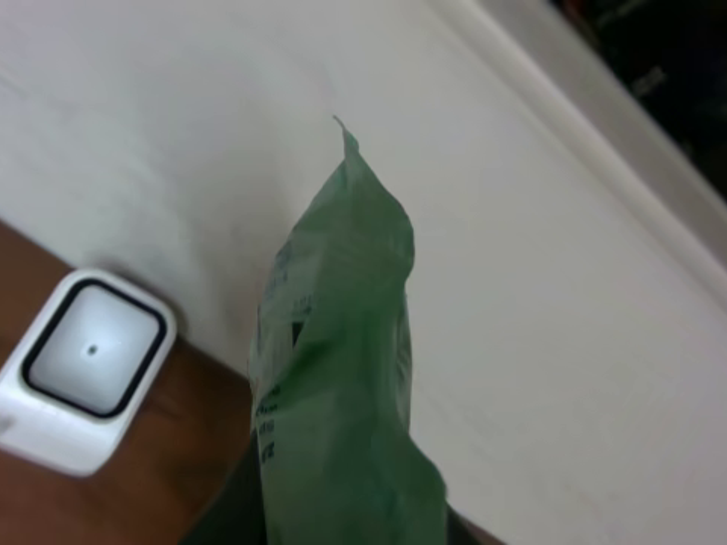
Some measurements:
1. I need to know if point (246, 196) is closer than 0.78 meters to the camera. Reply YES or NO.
YES
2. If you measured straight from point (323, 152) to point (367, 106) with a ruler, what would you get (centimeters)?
3.9 centimeters
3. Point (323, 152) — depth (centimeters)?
28.1 centimeters
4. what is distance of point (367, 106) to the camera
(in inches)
10.1 inches
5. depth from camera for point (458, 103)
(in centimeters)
24.9 centimeters
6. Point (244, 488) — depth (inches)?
2.5 inches
